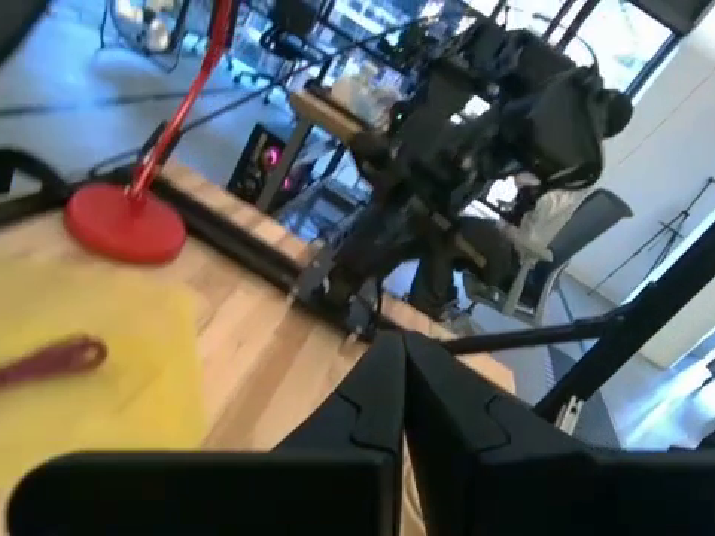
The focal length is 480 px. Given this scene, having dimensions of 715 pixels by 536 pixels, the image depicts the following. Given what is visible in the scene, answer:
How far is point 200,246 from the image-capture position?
70.8 cm

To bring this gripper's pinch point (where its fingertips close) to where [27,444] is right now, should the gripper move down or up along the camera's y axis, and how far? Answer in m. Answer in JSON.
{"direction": "down", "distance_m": 0.116}

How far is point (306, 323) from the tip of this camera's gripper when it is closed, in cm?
58.8

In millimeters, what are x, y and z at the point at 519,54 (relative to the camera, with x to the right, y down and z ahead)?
(145, -192, 433)

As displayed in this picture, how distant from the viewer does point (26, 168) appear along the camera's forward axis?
0.587 meters

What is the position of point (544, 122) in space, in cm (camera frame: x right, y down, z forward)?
(14.0, -10.9, 36.1)

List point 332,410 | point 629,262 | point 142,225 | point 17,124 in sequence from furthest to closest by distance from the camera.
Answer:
point 629,262, point 17,124, point 142,225, point 332,410

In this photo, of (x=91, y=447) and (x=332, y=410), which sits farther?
(x=91, y=447)

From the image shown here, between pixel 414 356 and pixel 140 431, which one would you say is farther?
pixel 140 431

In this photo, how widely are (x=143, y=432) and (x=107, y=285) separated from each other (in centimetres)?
19.6

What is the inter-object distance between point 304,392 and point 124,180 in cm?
41.0

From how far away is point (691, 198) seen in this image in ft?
14.503

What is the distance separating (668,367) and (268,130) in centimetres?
440.7

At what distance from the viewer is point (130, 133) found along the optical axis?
2.881m

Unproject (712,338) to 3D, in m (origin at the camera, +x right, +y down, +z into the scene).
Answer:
(3.263, 0.651, 4.368)

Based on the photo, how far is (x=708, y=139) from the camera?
420.8 centimetres

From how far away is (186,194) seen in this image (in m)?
0.782

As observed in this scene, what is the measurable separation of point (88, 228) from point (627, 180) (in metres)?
4.955

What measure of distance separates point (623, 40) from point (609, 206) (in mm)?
2973

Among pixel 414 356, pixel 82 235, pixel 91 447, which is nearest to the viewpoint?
pixel 414 356

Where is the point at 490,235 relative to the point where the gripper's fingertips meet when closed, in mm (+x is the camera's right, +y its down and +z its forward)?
(117, -51, 352)

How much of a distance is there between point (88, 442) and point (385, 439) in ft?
1.375

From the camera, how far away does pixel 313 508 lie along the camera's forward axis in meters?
0.036

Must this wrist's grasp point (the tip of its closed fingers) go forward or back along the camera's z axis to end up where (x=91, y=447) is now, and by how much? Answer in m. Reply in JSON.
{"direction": "forward", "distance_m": 0.281}

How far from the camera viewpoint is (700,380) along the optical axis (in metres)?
4.803

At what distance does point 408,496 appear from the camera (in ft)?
1.712

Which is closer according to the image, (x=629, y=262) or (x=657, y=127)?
(x=657, y=127)
